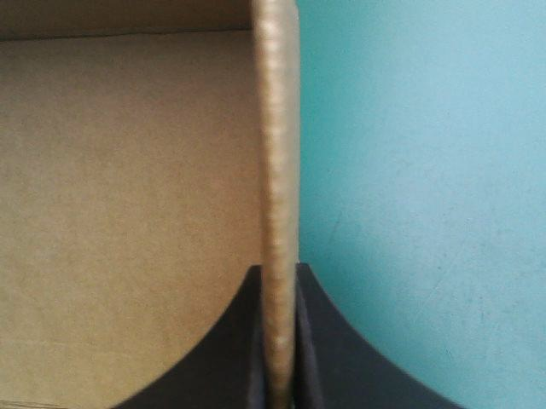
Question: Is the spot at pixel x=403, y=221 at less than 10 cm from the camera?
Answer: No

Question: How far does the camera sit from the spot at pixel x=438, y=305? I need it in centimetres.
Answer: The estimated depth of the spot at pixel x=438, y=305 from the camera is 29.4 cm.

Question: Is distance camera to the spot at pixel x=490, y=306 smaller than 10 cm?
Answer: No

